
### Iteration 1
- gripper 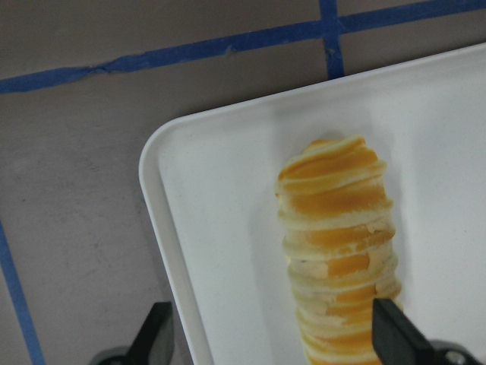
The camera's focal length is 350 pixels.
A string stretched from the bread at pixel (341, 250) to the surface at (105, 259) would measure 6.1 inches.

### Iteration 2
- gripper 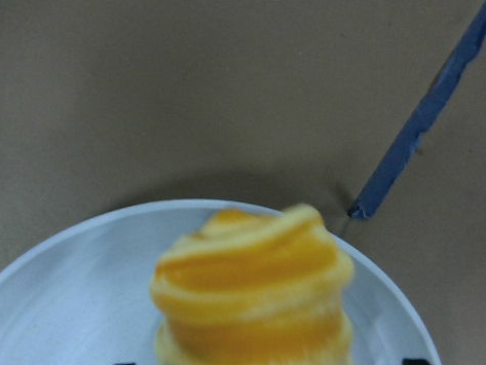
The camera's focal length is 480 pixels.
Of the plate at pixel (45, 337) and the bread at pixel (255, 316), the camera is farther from the plate.
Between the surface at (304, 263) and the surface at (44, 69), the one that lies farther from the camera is the surface at (44, 69).
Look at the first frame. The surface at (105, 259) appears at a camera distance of 9.4 inches.
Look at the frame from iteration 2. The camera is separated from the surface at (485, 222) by 8.1 inches.
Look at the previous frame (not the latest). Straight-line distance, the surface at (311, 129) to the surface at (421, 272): 4.8 inches.
